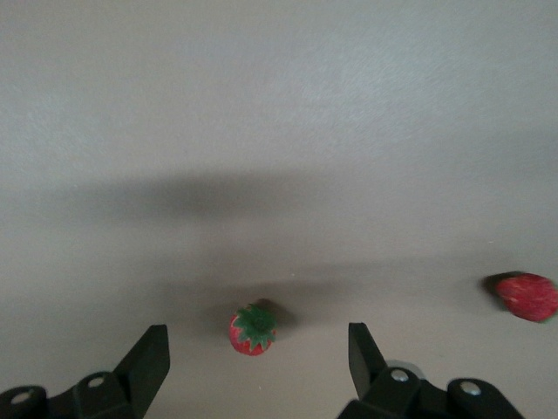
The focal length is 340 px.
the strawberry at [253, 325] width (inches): 1.2
